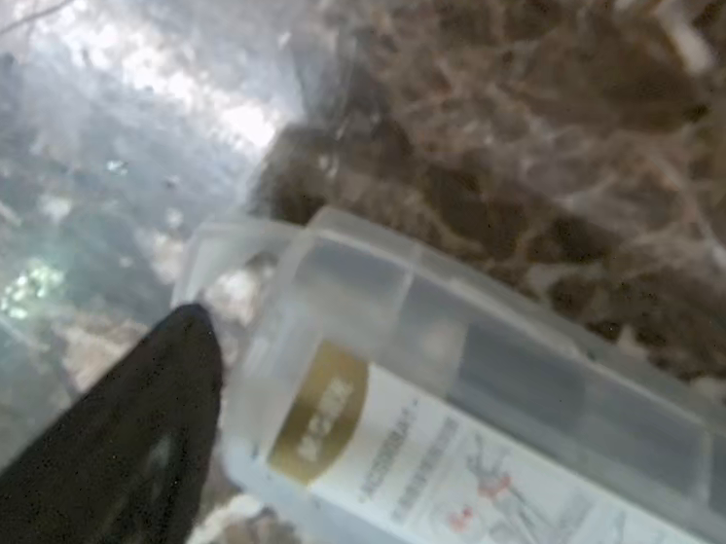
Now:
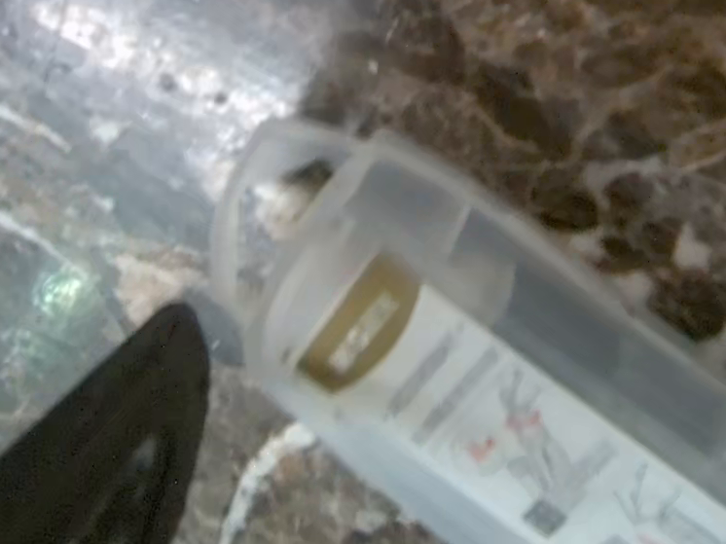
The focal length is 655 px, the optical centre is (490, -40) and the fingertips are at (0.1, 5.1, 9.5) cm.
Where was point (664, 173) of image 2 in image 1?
[605, 278]
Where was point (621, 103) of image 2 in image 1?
[565, 210]
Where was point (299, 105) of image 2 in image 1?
[248, 196]
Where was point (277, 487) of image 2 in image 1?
out of view
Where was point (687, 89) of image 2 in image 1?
[629, 200]
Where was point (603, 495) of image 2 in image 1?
out of view
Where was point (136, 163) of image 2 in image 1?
[87, 239]
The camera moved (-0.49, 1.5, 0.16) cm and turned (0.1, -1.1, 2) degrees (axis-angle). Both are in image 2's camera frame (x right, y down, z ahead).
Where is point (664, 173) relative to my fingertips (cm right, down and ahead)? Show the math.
In image 1: (605, 278)
Lens distortion: small
Corrected for the turn = (605, 278) rotated by (-0.1, 1.1, -2) degrees = (629, 276)
Disparity in y = 276 - 173 = 103 px
Pixels from centre = 276 - (-40) = 316 px
Depth = (focal length × move down - pixels from centre × move ahead) / disparity = (655 × 1.5 - 316 × 0.16) / 103 = (982.5 - 50.56) / 103 = 931.94 / 103 = 9.0 cm
Right of the camera ≈ 2.4 cm
Down from the camera ≈ 2.7 cm
Offset = (right, down, depth) - fingertips = (2.4, 2.7, 9.0) - (0.1, 5.1, 9.5) = (2.3, -2.4, -0.5) cm
Is that point where the fingertips would close? no
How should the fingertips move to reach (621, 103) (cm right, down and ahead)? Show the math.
In image 1: (565, 210)
Lens distortion: small
Corrected for the turn = (565, 210) rotated by (-0.1, 1.1, -2) degrees = (587, 209)
Disparity in y = 209 - 103 = 106 px
Pixels from centre = 209 - (-40) = 249 px
Depth = (focal length × move down - pixels from centre × move ahead) / disparity = (655 × 1.5 - 249 × 0.16) / 106 = (982.5 - 39.84) / 106 = 942.66 / 106 = 8.9 cm
Right of the camera = (x - centre x) × depth / focal length = (621 - 490) × 8.9 / 655 = 1.8 cm
Down from the camera = (y - centre y) × depth / focal length = (103 - (-40)) × 8.9 / 655 = 1.9 cm
Offset = (right, down, depth) - fingertips = (1.8, 1.9, 8.9) - (0.1, 5.1, 9.5) = (1.7, -3.2, -0.6) cm
Is that point where the fingertips would close? no
